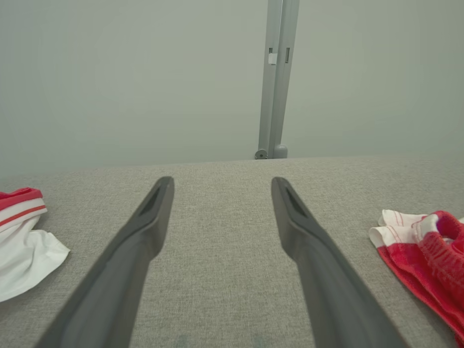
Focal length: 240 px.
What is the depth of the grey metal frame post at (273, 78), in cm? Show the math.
Real size ≈ 7.1 cm
Opposite edges: (262, 78), (289, 80)
Size in pixels = √((289 - 262)² + (80 - 78)²) = 27 px
Depth = focal length · real size / size in pixels = 240 · 7.1 / 27 = 63.1 cm
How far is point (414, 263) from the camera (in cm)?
17.9
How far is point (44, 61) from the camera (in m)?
0.540
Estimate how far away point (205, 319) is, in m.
0.166
